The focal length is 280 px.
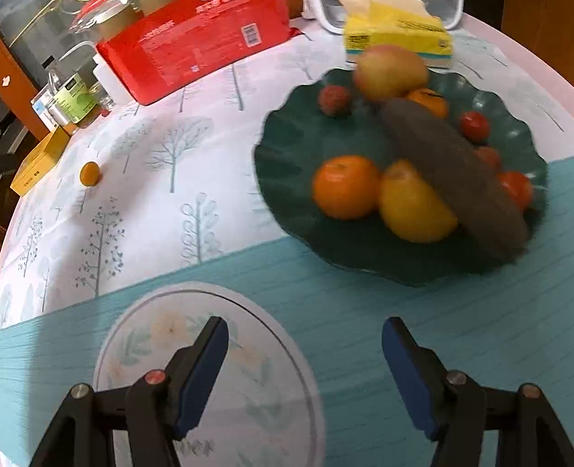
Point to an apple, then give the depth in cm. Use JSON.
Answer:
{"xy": [390, 71], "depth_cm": 19.2}

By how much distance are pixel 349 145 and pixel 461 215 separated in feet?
0.46

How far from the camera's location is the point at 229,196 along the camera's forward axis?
240 millimetres

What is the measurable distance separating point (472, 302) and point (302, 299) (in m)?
0.11

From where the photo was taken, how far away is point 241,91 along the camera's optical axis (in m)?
0.33

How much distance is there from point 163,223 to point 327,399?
0.670 ft

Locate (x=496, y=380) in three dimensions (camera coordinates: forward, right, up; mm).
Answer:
(118, 128, -89)

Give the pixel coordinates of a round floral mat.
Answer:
(212, 404)

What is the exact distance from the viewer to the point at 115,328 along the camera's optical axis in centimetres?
20.5

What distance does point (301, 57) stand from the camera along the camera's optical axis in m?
0.35

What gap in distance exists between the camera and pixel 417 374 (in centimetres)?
7.3

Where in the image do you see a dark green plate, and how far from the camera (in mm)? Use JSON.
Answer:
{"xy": [295, 152], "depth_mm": 230}

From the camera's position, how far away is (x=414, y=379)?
7.4cm

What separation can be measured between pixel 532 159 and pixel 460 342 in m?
0.16

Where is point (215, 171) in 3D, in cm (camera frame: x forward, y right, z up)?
(26.2, -7.0, 6.1)

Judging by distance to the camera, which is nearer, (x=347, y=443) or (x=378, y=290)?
(x=347, y=443)

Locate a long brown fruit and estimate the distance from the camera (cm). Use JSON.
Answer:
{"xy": [455, 179], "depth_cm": 10.9}

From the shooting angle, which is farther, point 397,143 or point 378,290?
point 378,290

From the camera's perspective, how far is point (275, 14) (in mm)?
340

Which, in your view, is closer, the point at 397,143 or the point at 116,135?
the point at 397,143

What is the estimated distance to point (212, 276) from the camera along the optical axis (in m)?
0.20
